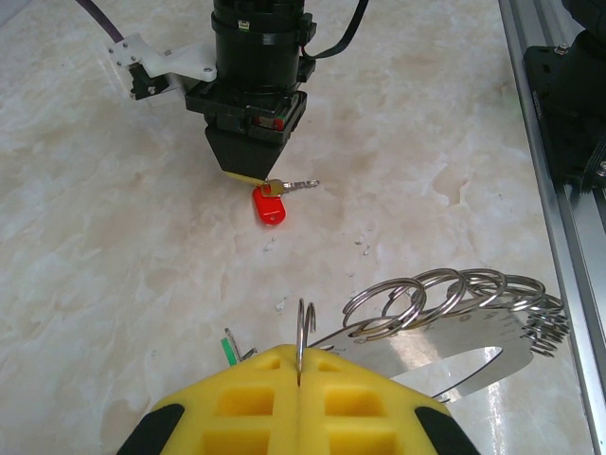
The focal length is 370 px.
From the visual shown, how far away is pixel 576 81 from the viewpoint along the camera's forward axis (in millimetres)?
327

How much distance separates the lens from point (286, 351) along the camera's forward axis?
0.289 feet

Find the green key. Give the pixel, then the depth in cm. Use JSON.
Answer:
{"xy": [229, 350], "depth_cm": 25.6}

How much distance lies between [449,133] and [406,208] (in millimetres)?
105

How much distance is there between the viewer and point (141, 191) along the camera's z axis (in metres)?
0.344

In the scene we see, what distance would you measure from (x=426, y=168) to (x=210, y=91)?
0.200m

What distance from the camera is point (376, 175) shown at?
13.20 inches

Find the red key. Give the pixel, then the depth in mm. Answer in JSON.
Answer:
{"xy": [270, 208], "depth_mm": 315}

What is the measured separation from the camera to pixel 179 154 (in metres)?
0.368

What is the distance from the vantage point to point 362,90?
0.406 m

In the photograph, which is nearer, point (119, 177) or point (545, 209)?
point (545, 209)

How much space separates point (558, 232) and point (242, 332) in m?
0.256

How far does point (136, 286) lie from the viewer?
0.946 ft

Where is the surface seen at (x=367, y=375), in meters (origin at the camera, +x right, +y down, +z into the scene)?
(0.015, 0.030, 0.076)

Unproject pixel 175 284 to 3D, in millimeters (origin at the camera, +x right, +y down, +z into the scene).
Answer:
(-93, 42, 287)

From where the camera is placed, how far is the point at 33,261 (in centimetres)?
30.8

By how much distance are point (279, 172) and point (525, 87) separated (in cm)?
28.1

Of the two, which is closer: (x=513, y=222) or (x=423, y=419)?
(x=423, y=419)
